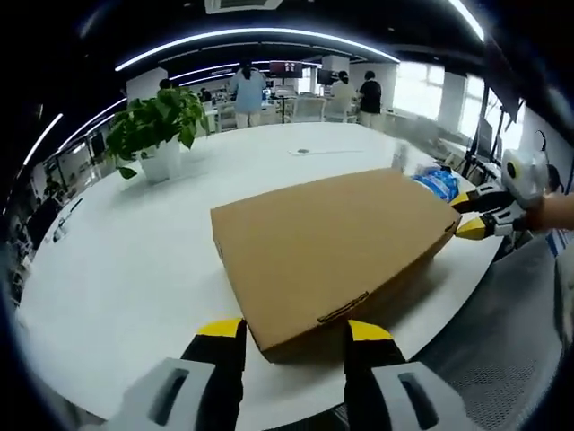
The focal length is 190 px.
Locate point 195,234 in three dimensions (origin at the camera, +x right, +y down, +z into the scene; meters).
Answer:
(-0.174, 0.001, 0.296)

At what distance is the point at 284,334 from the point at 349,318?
4.9 cm

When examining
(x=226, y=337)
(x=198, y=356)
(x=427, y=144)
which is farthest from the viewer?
(x=427, y=144)

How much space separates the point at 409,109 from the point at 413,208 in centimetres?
532.7

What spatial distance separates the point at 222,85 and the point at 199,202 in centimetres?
652.2

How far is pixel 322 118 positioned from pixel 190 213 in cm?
265.9

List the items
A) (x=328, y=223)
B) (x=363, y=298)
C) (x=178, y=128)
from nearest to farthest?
1. (x=363, y=298)
2. (x=328, y=223)
3. (x=178, y=128)

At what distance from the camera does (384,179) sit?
0.742 feet

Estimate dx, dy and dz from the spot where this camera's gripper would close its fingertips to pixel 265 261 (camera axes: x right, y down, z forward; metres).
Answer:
(-0.019, -0.031, 0.008)

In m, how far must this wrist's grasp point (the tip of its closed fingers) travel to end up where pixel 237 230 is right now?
0.079

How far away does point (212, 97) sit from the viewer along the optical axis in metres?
4.255

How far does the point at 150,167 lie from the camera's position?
1.391ft

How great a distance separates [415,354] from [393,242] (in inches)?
5.63

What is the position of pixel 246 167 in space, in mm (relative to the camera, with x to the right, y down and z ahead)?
(-140, -188, 497)

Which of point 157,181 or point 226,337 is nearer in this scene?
point 226,337

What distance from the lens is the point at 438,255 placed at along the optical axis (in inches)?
10.23

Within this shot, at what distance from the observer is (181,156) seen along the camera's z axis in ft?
2.101

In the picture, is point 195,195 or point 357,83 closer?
point 195,195

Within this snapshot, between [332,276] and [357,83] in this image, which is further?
[357,83]

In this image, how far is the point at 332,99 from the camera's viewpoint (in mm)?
2528

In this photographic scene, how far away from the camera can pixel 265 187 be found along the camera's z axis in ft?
1.348

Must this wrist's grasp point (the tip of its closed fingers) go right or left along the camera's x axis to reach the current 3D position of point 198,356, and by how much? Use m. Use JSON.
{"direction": "left", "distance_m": 0.041}

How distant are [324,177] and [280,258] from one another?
0.361 metres

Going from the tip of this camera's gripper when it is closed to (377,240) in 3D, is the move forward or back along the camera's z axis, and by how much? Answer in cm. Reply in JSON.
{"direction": "forward", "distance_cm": 2.2}

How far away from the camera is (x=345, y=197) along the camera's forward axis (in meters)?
0.190

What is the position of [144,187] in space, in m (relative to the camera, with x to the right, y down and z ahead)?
(-0.497, -0.155, 0.460)

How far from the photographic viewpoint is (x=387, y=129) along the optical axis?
379.0 centimetres
